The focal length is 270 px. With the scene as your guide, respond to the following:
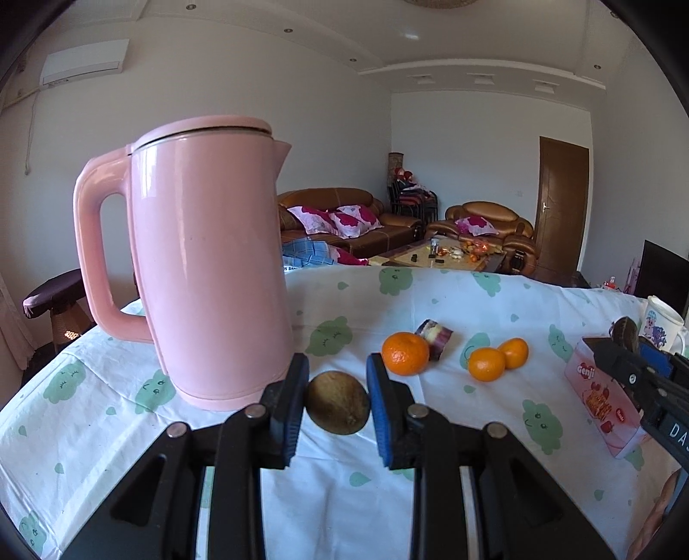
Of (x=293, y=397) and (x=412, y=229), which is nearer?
(x=293, y=397)

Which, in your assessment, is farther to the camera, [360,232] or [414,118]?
[414,118]

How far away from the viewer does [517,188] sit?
3123 mm

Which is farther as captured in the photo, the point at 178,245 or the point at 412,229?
the point at 412,229

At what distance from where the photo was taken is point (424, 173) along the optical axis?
12.999ft

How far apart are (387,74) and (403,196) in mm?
2064

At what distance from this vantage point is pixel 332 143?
3071 millimetres

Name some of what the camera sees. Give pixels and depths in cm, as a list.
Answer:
- table [431, 302]: 31.4 cm
- purple-skinned cut chunk [436, 336]: 25.8 cm

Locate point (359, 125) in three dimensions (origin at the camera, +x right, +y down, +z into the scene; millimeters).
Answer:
(345, -2548, 3374)

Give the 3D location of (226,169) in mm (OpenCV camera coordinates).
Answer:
(-71, -80, 146)

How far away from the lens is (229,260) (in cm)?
17.0

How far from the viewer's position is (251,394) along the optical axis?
0.671 feet

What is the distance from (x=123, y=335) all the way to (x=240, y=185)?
6.58 inches

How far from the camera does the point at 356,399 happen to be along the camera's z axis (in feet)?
0.320

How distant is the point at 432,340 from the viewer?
258 mm

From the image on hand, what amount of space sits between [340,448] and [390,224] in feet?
10.958

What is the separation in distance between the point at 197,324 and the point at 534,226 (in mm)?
4509

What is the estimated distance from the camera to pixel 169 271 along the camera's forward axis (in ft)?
0.507
